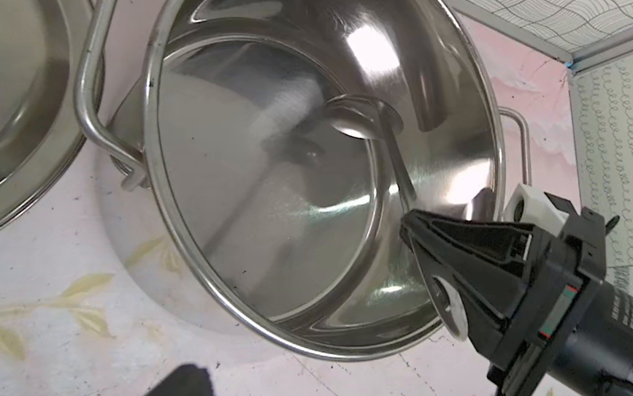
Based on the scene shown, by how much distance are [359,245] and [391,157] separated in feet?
0.280

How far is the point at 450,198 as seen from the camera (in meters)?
0.416

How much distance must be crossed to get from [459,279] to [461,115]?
0.187 m

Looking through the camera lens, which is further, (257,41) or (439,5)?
(257,41)

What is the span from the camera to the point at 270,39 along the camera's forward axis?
1.549ft

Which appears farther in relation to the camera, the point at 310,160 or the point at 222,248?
the point at 310,160

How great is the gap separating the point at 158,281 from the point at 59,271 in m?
0.059

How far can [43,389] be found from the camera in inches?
15.13

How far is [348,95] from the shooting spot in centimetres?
50.3

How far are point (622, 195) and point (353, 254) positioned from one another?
1.656 feet

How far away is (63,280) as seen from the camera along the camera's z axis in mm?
395

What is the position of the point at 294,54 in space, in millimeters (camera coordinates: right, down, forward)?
(-19, -131, 485)

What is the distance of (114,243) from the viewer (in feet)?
1.332

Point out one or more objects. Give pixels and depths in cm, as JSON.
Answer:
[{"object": "thin steel ladle", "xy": [353, 119], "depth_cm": 50.6}]

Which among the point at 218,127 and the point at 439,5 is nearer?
the point at 439,5

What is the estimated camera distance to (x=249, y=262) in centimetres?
45.0

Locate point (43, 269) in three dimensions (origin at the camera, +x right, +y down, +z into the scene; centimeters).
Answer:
(-16.9, 3.8, 39.0)

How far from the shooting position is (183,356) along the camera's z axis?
0.422 metres
